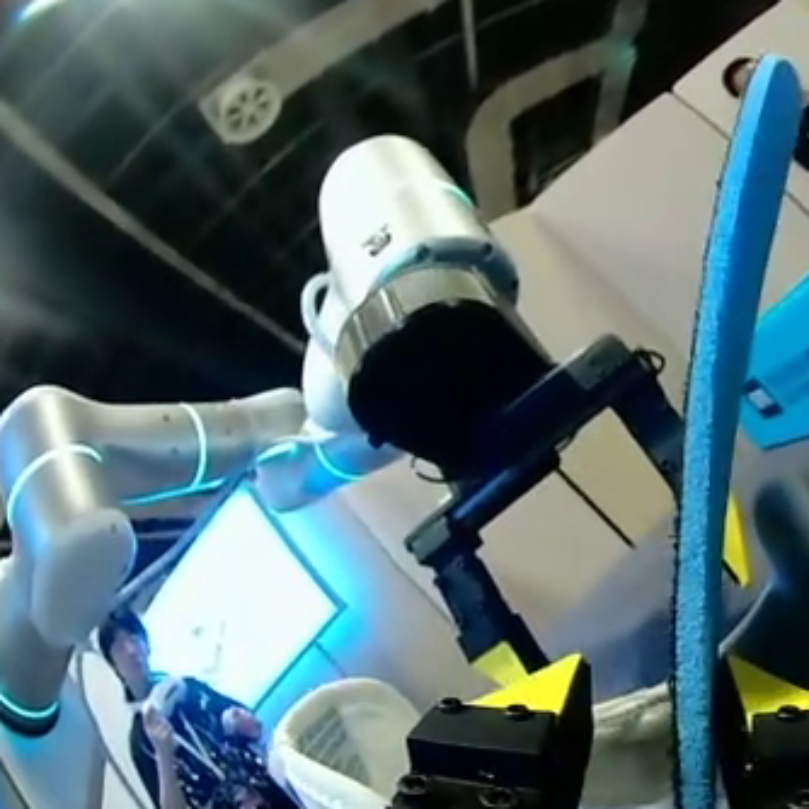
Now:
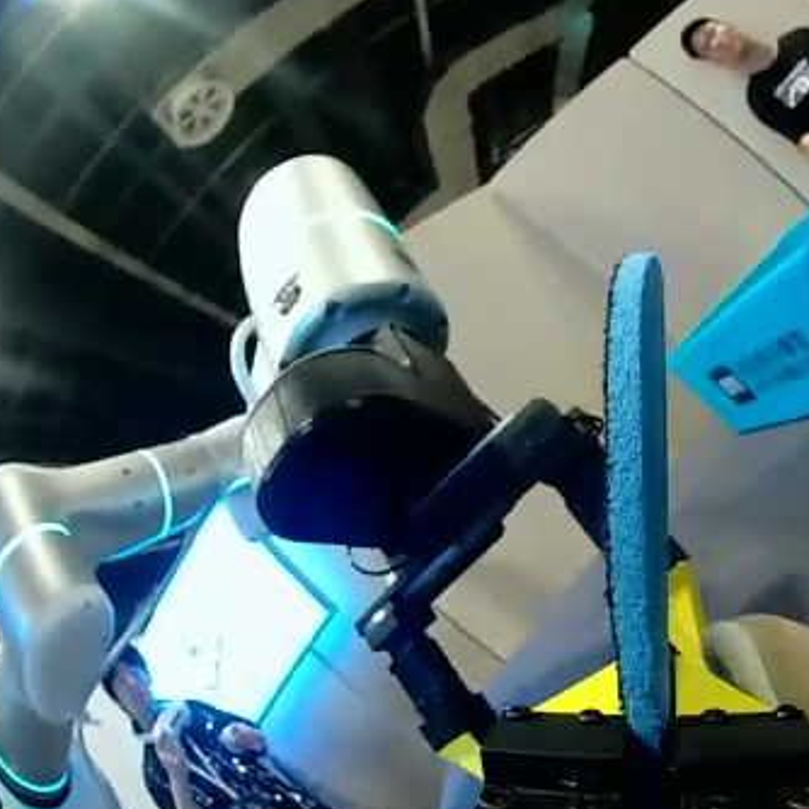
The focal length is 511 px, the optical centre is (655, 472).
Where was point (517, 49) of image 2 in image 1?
[560, 79]
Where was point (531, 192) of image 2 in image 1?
[570, 217]
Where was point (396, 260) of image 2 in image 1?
[476, 225]
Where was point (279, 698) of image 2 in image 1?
[278, 687]
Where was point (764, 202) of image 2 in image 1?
[795, 241]
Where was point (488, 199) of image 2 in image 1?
[528, 221]
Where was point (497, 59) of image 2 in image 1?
[541, 87]
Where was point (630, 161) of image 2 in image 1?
[668, 193]
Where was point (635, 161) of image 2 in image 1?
[673, 193]
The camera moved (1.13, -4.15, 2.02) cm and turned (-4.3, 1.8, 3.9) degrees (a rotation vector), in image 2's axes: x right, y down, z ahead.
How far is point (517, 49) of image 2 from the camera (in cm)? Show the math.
In image 1: (560, 79)
Lens distortion: too large to triangulate
Estimated depth ≈ 352.9 cm
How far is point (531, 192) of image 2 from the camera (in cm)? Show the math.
In image 1: (570, 217)
Lens distortion: too large to triangulate
Estimated depth ≈ 173.9 cm
